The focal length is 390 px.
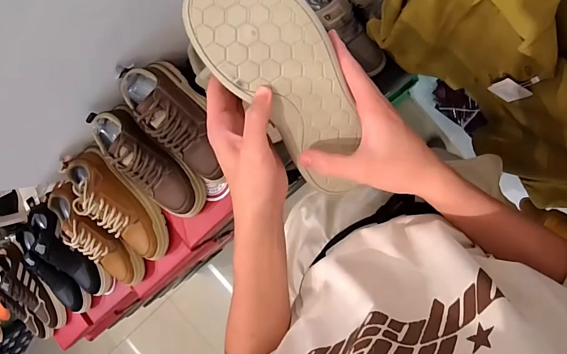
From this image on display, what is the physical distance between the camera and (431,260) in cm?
33.3

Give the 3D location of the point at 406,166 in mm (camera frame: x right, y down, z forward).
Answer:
(117, -11, 358)

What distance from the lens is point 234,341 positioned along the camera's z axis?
444 millimetres

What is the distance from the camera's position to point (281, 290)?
44.2 centimetres

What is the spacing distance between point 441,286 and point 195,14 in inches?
12.96

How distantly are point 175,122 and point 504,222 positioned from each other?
52.1 cm

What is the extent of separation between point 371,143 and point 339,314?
0.166m

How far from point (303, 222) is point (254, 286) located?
0.226m

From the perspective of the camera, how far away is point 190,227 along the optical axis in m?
0.752

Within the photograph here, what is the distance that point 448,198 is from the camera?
0.362m

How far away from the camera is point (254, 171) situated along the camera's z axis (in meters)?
0.357

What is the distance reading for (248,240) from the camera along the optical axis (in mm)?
399

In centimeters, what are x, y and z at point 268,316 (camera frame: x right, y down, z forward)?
(-2.0, 16.0, 43.0)

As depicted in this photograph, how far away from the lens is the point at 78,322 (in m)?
0.892

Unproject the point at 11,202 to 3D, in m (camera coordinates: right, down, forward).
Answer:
(-0.734, 0.064, 0.857)

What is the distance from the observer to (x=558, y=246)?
1.121ft

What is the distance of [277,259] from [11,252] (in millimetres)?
847
